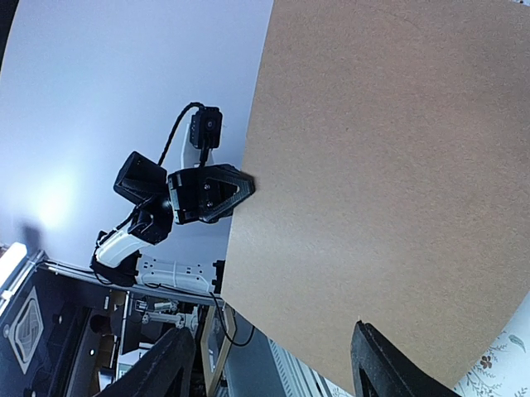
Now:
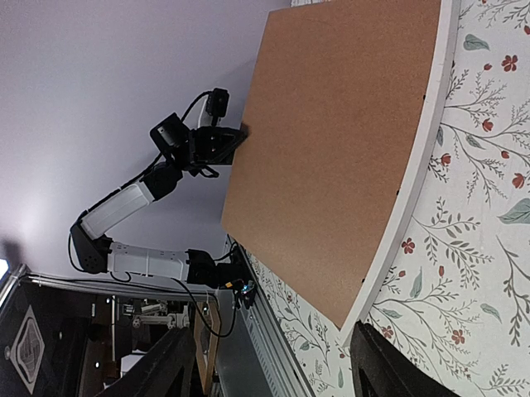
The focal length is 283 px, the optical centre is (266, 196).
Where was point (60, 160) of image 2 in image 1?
[93, 153]
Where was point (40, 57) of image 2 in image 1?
[83, 46]
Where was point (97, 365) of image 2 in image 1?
[92, 352]
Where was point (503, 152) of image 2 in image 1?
out of view
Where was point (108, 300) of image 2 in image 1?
[122, 295]
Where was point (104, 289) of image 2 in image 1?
hidden
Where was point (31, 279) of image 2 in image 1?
[48, 266]
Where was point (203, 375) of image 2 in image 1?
[208, 377]
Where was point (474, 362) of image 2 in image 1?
[498, 385]
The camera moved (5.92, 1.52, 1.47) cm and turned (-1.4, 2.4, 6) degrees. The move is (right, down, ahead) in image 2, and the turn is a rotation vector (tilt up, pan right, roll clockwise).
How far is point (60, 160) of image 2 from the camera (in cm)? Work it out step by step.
Match in image 1: (93, 153)
Lens distortion: too large to triangulate
Estimated depth: about 65.0 cm
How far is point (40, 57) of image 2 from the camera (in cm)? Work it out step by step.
Match in image 1: (83, 46)
Lens distortion: too large to triangulate
Estimated depth: about 52.7 cm
